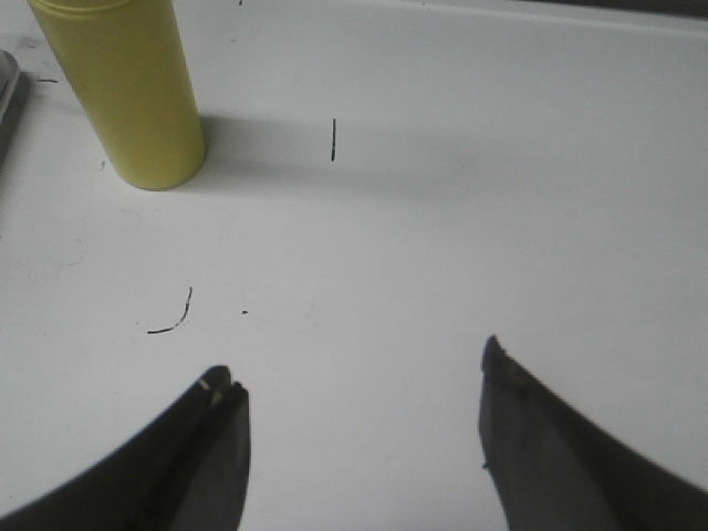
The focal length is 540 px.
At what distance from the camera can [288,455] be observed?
301 mm

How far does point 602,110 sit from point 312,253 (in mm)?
266

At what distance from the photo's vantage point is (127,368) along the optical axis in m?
0.314

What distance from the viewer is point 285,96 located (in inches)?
16.27

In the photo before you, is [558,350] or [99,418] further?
[558,350]

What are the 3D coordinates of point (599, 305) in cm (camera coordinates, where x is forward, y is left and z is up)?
(36.0, -16.3, -3.5)

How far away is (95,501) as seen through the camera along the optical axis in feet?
0.220

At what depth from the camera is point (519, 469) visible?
3.62 inches

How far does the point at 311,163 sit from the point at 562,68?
0.232m

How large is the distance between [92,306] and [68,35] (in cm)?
15.4

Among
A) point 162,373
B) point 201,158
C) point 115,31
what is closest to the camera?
point 115,31

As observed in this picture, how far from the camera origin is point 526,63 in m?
0.454

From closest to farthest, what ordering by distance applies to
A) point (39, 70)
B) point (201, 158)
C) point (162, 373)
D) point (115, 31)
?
point (115, 31) → point (162, 373) → point (201, 158) → point (39, 70)

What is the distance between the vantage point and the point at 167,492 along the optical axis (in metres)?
0.073

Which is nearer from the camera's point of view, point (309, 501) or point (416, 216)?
point (309, 501)

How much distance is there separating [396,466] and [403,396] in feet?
0.126

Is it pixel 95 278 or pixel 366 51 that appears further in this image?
pixel 366 51

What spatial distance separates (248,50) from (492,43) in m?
0.203

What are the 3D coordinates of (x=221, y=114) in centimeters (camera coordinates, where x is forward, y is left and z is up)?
(40.0, 9.4, 10.1)

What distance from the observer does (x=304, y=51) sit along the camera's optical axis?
43.6 centimetres

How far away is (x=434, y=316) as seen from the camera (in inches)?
13.64

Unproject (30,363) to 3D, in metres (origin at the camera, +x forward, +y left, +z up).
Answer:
(0.310, 0.181, -0.062)

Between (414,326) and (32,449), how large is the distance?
0.222 m
